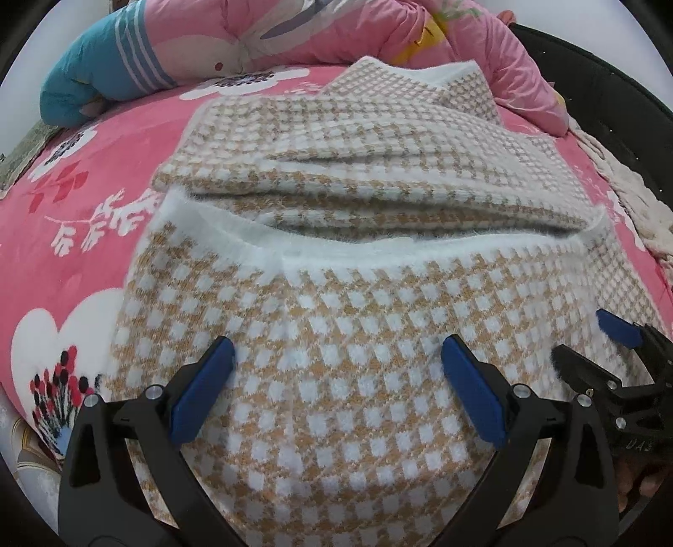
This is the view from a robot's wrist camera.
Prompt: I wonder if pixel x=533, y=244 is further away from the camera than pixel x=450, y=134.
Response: no

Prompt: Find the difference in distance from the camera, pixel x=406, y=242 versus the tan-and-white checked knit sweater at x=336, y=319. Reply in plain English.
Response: The distance from the camera to pixel x=406, y=242 minus the distance to the tan-and-white checked knit sweater at x=336, y=319 comes out to 2.3 cm.

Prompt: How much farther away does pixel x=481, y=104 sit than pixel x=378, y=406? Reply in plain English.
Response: Seen from the camera, pixel x=481, y=104 lies further off than pixel x=378, y=406 by about 16.4 cm.

